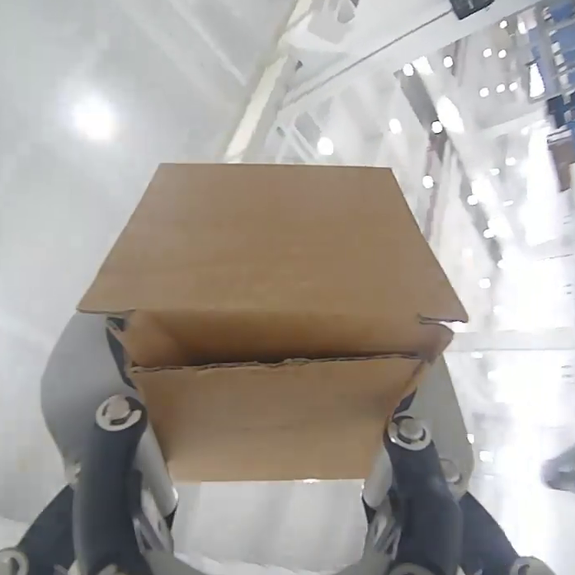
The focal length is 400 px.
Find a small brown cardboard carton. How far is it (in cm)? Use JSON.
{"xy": [282, 303], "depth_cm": 8.5}
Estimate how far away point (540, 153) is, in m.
6.331
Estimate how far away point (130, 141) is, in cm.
545.0
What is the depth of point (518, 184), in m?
6.816
